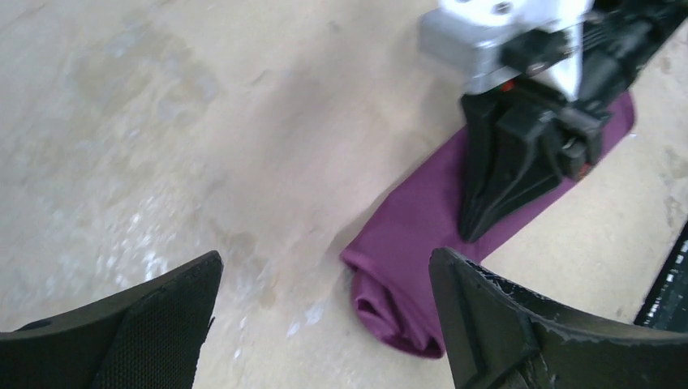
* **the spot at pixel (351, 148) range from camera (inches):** 10
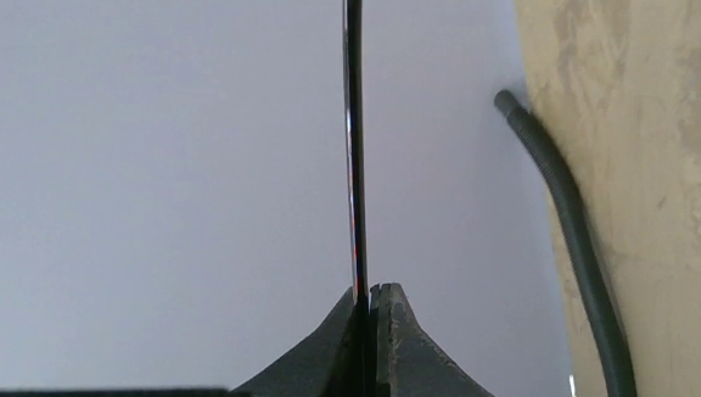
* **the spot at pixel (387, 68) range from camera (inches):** 21
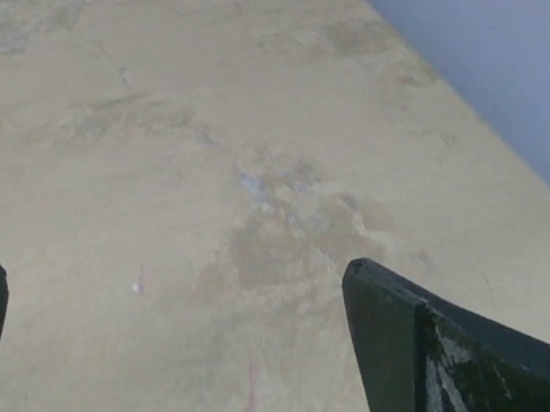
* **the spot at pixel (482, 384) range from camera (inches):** 4
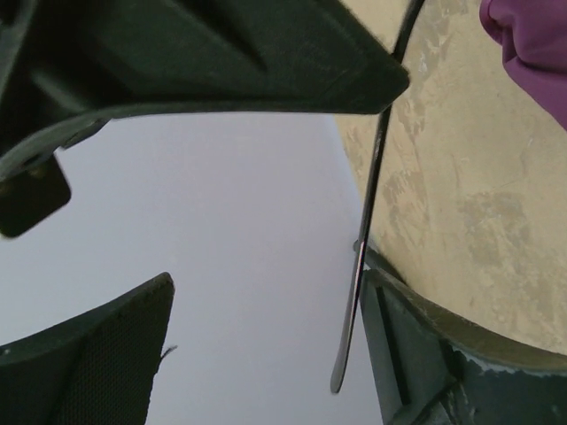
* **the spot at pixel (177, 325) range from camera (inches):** 22
